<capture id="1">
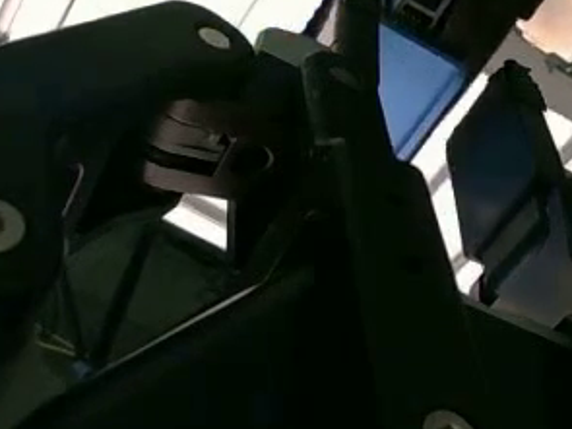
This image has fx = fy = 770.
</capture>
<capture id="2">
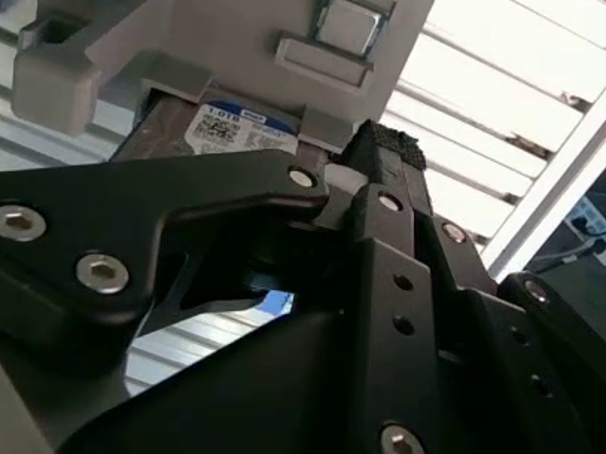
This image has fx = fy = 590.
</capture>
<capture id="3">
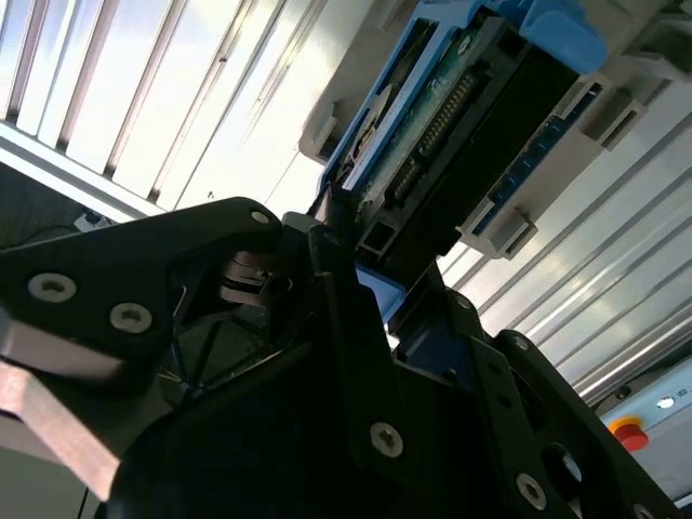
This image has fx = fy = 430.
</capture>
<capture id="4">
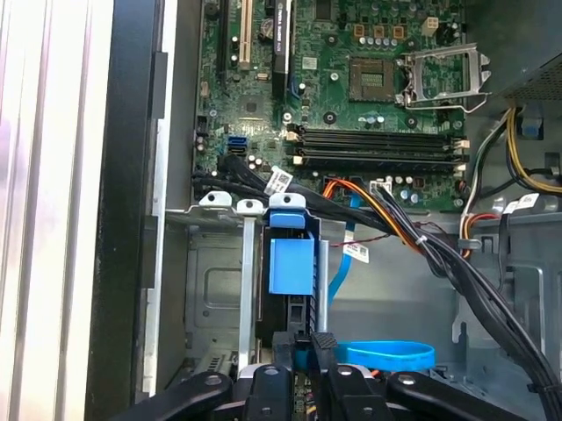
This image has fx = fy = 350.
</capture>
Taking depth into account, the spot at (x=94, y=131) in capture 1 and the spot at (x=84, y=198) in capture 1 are 1.0 centimetres apart.
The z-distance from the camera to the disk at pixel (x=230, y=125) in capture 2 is 33.6 centimetres.
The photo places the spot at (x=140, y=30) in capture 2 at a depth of 30.8 centimetres.
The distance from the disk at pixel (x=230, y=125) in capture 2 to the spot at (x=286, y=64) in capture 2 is 5.1 centimetres.
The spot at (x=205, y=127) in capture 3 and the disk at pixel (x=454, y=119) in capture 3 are 27.7 centimetres apart.
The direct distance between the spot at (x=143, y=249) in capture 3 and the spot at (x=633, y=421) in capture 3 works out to 53.1 centimetres.
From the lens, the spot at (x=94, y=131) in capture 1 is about 9.3 centimetres away.
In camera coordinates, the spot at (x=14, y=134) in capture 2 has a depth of 41.7 centimetres.
